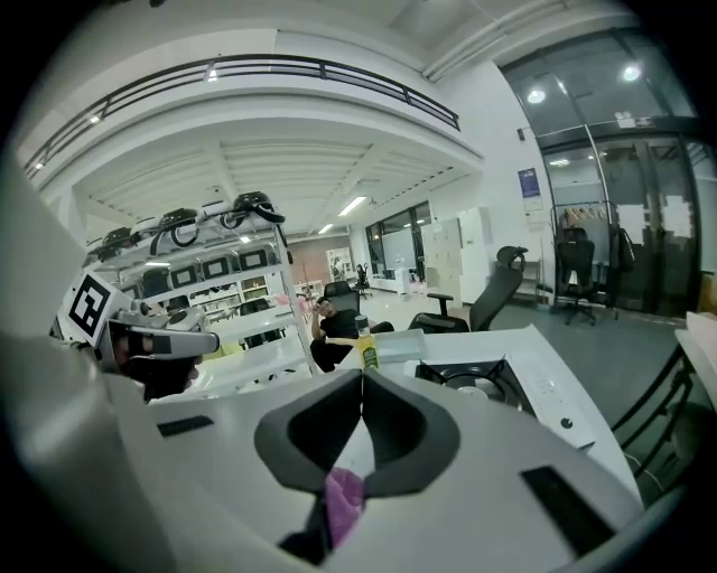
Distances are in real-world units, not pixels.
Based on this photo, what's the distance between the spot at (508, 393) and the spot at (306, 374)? About 2.11 m, straight-line.
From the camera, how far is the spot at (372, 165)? 2.13 m, roughly.
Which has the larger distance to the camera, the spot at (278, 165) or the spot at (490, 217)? The spot at (490, 217) is farther.
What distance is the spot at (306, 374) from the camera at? I'd estimate 1.89 m.
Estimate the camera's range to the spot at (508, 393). Its depth is about 0.22 m.
